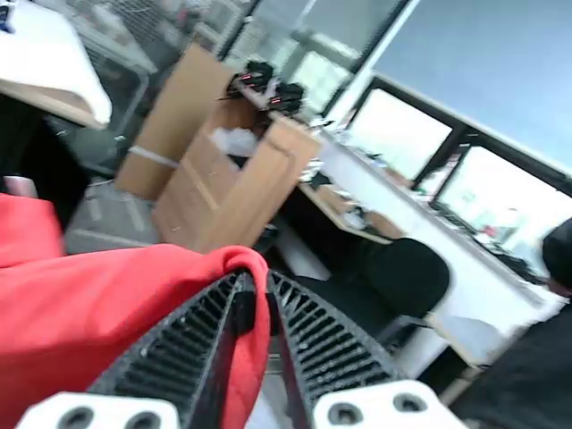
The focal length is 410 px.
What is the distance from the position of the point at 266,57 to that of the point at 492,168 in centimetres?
138.2

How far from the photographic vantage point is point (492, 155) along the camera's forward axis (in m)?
1.988

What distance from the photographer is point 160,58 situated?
7.206 feet

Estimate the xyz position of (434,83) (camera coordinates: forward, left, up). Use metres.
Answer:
(2.154, -0.838, 0.666)

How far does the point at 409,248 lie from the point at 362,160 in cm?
77.8

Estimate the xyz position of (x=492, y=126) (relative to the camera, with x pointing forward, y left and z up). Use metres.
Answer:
(1.897, -1.003, 0.387)

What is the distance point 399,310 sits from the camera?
5.502 ft

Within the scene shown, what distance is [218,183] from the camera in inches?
71.08

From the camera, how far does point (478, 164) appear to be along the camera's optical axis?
2.028m

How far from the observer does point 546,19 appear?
1806mm

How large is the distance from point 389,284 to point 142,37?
5.666ft

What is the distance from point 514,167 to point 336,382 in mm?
2141

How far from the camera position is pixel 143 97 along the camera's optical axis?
2253mm

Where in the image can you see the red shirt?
[88,314]

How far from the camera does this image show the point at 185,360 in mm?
90

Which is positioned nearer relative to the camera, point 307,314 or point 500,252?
point 307,314

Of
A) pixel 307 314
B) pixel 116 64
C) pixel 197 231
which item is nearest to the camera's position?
pixel 307 314

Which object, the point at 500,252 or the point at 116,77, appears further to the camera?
the point at 116,77
